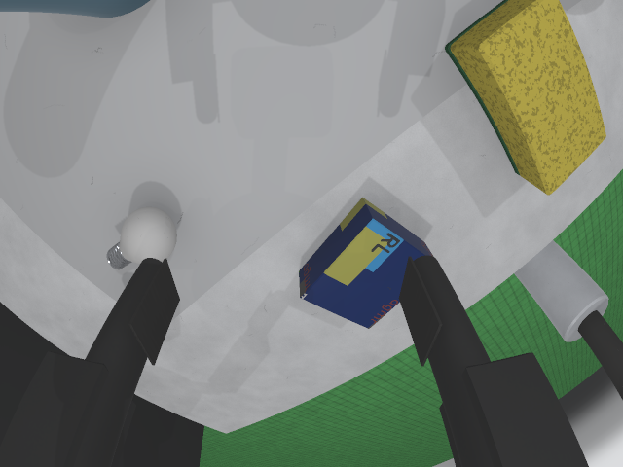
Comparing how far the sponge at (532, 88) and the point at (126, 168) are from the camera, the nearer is the sponge at (532, 88).
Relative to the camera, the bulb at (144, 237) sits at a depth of 161mm.
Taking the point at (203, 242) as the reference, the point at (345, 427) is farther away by 1668mm.
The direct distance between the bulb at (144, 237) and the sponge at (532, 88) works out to 235mm.
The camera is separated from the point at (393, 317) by 263mm.
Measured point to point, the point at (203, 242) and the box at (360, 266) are 109mm apart.
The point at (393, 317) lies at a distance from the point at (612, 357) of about 307mm.
